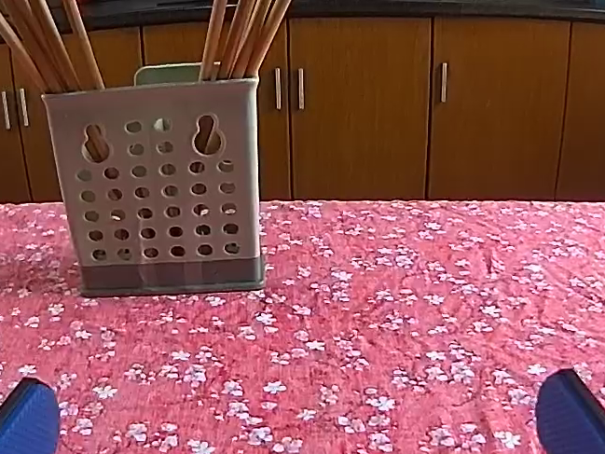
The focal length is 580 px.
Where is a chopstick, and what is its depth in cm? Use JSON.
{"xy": [209, 61], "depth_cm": 32.2}
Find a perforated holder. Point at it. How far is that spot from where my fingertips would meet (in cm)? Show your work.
Where the fingertips would meet: pixel (303, 372), depth: about 12.9 cm
Perforated holder: pixel (158, 166), depth: about 35.0 cm
Forward = object depth - fingertip depth = 35.0 - 12.9 = 22.1 cm
Right of the fingertips: about -8.9 cm
Down from the fingertips: about -6.6 cm
Total distance = sqrt(forward^2 + right^2 + down^2) = sqrt(22.1^2 + (-8.9)^2 + (-6.6)^2) = 24.7 cm
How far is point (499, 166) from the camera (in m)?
1.605
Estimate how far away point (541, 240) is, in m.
0.454
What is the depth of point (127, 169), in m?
0.348
